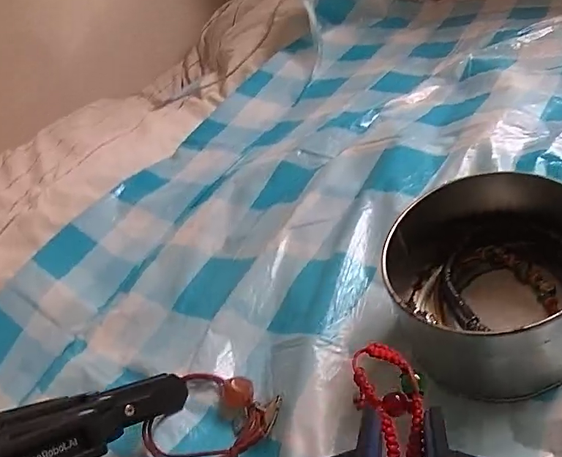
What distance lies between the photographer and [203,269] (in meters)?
0.352

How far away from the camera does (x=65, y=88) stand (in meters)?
0.766

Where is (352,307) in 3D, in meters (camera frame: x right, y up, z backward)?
(0.038, -0.042, -0.234)

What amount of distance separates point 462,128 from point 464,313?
183 millimetres

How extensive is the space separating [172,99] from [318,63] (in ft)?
0.828

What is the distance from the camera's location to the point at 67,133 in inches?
23.21

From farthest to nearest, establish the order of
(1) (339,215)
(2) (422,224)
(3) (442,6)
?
(3) (442,6)
(1) (339,215)
(2) (422,224)

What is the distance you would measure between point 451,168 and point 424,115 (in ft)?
0.384

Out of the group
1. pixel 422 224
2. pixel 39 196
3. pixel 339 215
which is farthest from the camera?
pixel 39 196

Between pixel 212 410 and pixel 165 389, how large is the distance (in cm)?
2.7

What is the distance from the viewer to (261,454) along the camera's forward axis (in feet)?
0.634

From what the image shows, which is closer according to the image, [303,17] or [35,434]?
[35,434]

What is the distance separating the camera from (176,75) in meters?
0.846

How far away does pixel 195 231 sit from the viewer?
389mm

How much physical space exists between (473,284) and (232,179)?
0.904 ft

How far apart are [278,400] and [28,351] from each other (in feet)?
0.846

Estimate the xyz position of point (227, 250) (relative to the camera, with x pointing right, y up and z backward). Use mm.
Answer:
(-42, -16, -359)

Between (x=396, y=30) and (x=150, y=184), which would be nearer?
(x=150, y=184)

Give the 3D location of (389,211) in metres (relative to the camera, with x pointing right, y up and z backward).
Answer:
(0.066, 0.011, -0.271)

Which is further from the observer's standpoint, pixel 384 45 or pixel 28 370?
pixel 384 45

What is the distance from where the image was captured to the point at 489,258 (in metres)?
0.212

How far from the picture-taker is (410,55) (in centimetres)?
55.8

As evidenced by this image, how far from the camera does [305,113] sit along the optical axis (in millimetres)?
524
